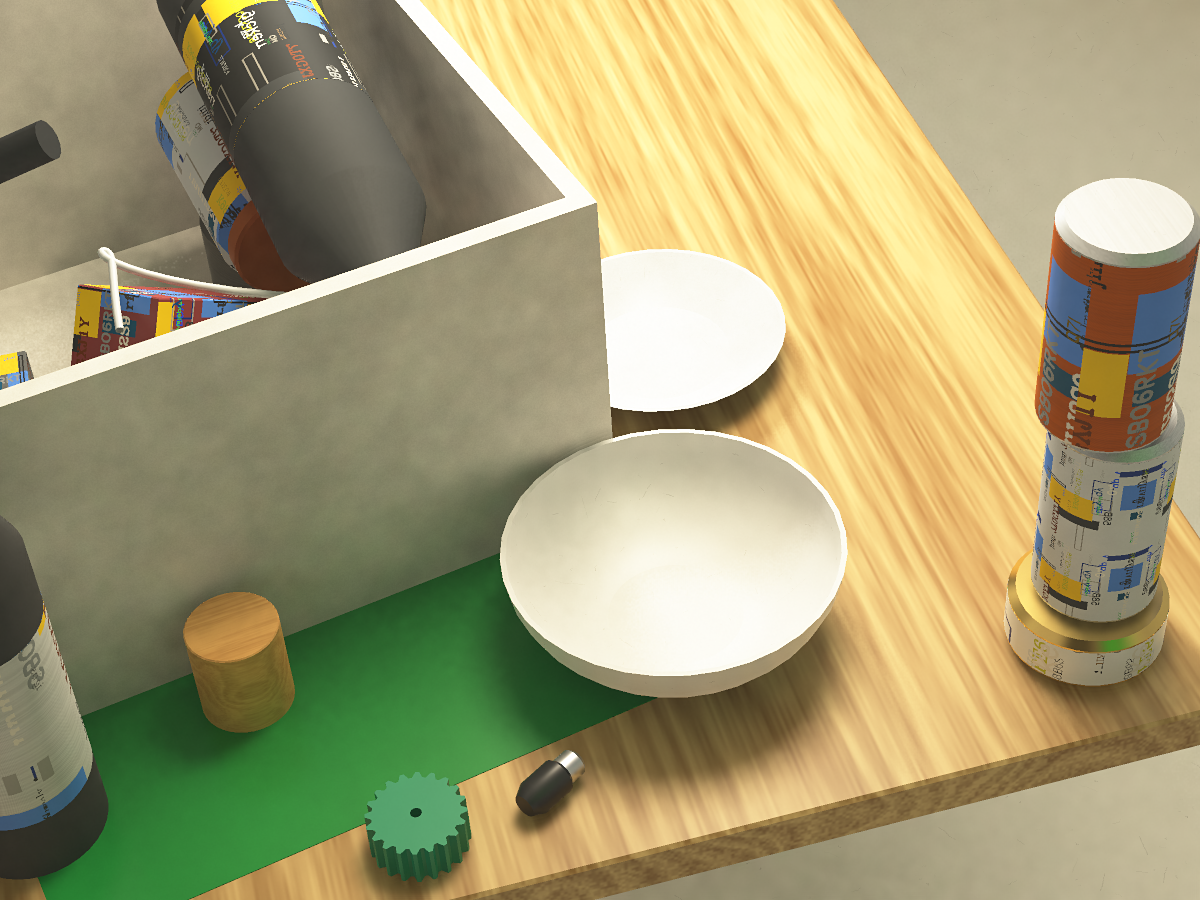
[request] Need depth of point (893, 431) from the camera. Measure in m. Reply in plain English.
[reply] Its depth is about 1.31 metres.
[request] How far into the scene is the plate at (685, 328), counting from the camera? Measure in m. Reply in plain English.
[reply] About 1.39 metres from the camera.
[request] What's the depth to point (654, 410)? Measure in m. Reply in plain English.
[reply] The camera is 1.30 metres from point (654, 410).
